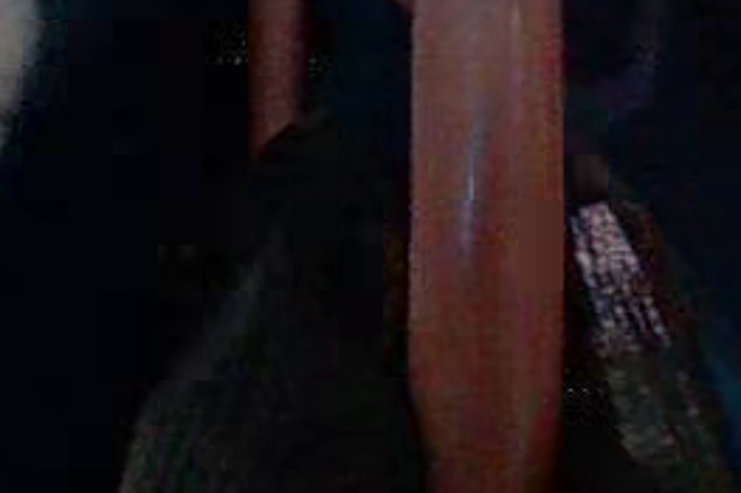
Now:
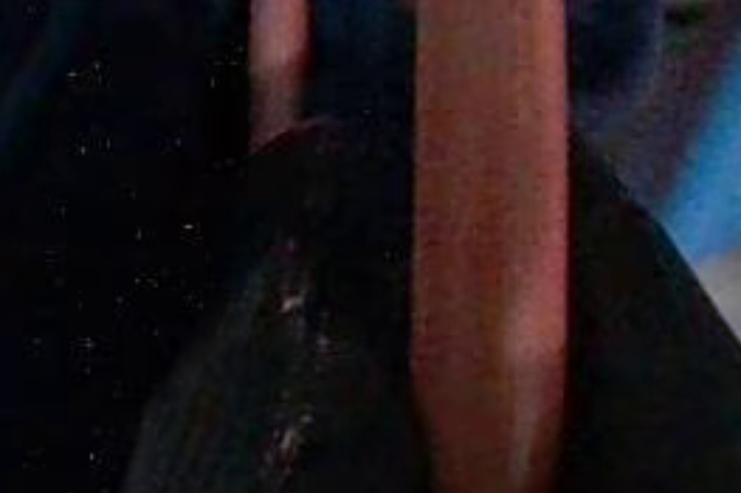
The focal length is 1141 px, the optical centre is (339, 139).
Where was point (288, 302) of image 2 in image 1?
on the gripper
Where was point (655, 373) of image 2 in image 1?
on the gripper
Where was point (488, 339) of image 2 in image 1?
moved
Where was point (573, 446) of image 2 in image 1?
on the gripper
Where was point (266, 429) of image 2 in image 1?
on the gripper
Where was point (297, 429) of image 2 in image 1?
on the gripper
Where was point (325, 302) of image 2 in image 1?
on the gripper
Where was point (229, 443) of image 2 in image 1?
on the gripper
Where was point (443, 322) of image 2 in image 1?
on the gripper
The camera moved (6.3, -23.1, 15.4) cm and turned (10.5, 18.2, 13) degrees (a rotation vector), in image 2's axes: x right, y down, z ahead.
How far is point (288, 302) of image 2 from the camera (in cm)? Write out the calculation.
In image 1: it moves with the camera, so can't triangulate
Depth by eye: about 6.4 cm
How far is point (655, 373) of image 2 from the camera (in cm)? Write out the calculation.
In image 1: it moves with the camera, so can't triangulate
Depth by eye: about 6.1 cm
